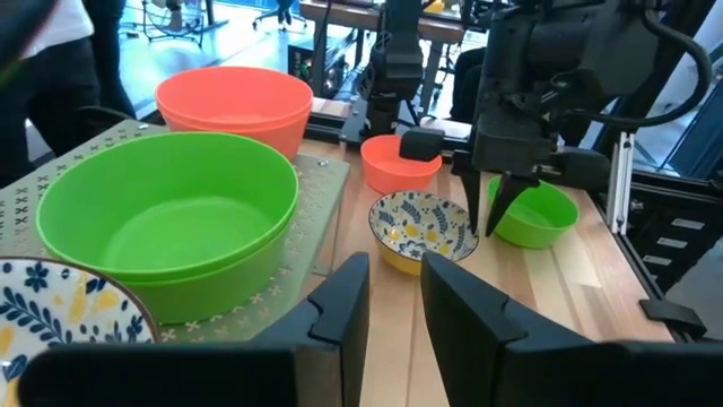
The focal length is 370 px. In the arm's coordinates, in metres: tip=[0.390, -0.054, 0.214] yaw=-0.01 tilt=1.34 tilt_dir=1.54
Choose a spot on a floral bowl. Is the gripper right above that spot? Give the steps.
Floral bowl: at (66, 305)
Spot straight below the gripper: below the image
Error right in the image ≈ -0.113 m
Error up in the image ≈ 0.006 m
Image right, in the arm's axes = (cos(yaw), sin(yaw)) = (cos(-0.01), sin(-0.01)) = (1.000, -0.010)
Image up, in the arm's axes = (-sin(yaw), cos(yaw)) = (0.010, 1.000)
Move = error right × image right + error up × image up = -0.113 × (1.000, -0.010) + 0.006 × (0.010, 1.000) = (-0.113, 0.007) m
Target = tip + move = (0.390, -0.054) + (-0.113, 0.007) = (0.277, -0.047) m
Distance to move = √((-0.113)² + 0.007²) = 0.113 m
Lined up (within 0.02 m)? 0.113 ≥ 0.02, so no
